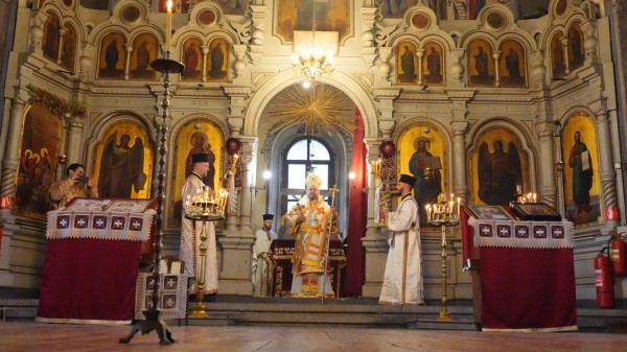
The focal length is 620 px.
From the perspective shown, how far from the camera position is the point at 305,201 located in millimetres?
11281

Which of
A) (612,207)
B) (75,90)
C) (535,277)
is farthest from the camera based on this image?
(75,90)

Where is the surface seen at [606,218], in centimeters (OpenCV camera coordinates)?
(464, 68, 984)

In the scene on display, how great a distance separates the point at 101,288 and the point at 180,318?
947 mm

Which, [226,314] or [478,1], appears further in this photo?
[478,1]

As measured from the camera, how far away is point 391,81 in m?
12.0

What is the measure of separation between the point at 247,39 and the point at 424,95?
362 cm

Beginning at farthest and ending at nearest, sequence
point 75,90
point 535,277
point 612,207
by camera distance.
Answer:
1. point 75,90
2. point 612,207
3. point 535,277

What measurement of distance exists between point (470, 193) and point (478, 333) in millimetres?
5868

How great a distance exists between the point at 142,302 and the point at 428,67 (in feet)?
24.4

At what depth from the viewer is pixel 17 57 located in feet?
33.9

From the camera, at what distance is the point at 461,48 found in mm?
12070

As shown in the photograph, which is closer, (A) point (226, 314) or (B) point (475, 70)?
(A) point (226, 314)

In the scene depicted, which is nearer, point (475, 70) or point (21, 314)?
point (21, 314)

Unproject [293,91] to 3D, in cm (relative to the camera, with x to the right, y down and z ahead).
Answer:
(-44, -184, 1354)

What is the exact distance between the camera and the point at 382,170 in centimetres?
1145

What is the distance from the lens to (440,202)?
9.02 metres

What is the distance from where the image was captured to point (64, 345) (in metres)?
3.27

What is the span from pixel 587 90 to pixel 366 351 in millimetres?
9054

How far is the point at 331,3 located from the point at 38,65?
557cm

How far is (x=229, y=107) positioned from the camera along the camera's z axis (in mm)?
11797

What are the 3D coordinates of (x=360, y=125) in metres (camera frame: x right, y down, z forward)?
(0.91, -0.98, 12.20)

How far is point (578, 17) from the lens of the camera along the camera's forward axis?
36.0ft
